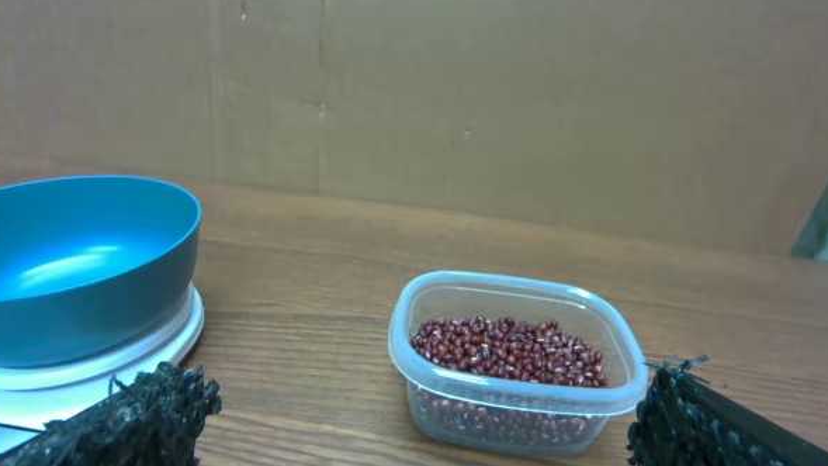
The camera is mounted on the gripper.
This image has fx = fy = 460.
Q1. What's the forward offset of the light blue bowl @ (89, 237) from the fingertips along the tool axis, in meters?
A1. 0.25

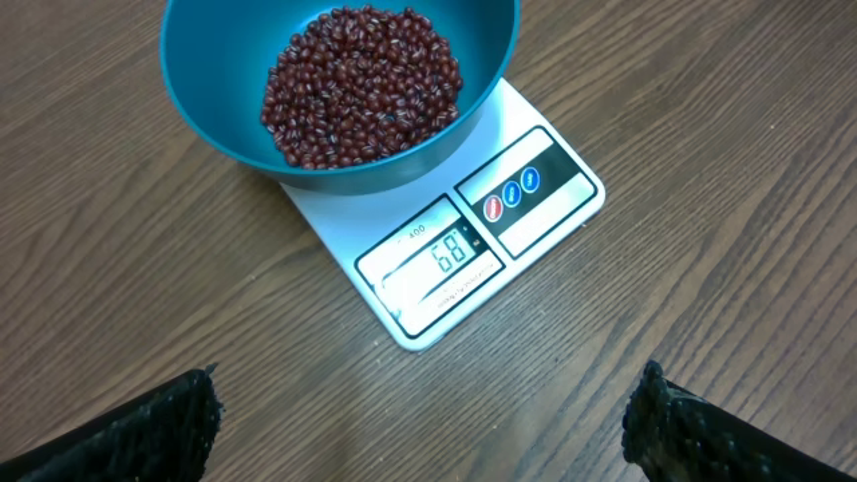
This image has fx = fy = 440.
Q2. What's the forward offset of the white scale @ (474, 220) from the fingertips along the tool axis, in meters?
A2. 0.16

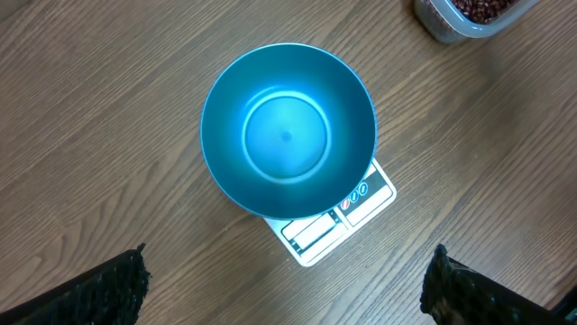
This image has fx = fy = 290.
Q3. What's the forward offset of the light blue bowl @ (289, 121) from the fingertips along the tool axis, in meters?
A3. 0.26

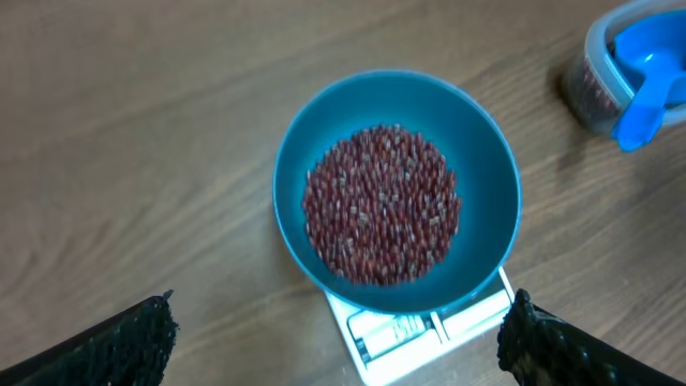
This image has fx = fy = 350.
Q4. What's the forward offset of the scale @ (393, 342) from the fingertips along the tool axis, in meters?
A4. 0.13

